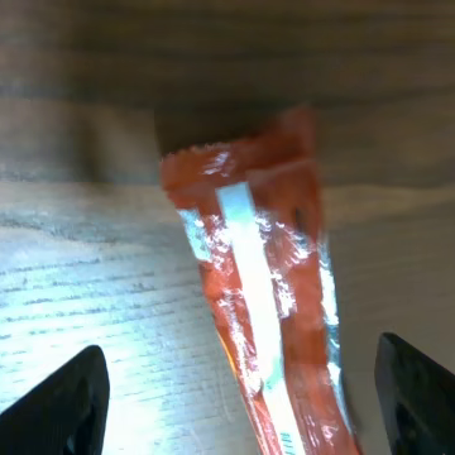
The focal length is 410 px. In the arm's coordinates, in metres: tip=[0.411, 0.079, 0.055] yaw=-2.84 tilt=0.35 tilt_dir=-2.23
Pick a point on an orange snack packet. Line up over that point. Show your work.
Orange snack packet: at (242, 183)
Spot straight below the gripper: (183, 282)
Error right in the image ≈ 0.016 m
Error up in the image ≈ 0.039 m
Image right, in the arm's axes = (cos(yaw), sin(yaw)) = (cos(-2.84), sin(-2.84)) = (-0.955, -0.297)
Image up, in the arm's axes = (-sin(yaw), cos(yaw)) = (0.297, -0.955)
Move = error right × image right + error up × image up = 0.016 × (-0.955, -0.297) + 0.039 × (0.297, -0.955) = (-0.004, -0.042) m
Goal = tip + move = (0.411, 0.079) + (-0.004, -0.042) = (0.407, 0.037) m
Distance to move = √((-0.004)² + (-0.042)²) = 0.042 m
Lined up to begin with (within 0.02 m)? 0.042 ≥ 0.02, so no
